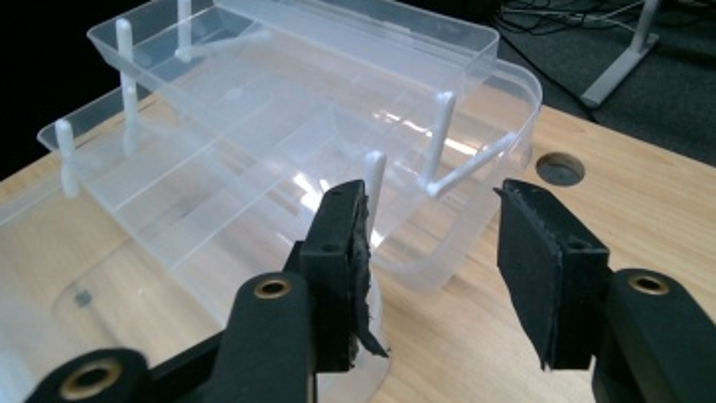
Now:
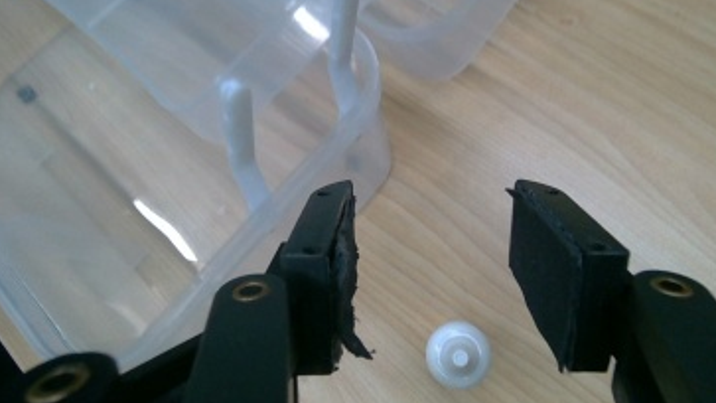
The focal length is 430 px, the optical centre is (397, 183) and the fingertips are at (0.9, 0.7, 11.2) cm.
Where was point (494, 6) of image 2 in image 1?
[472, 229]
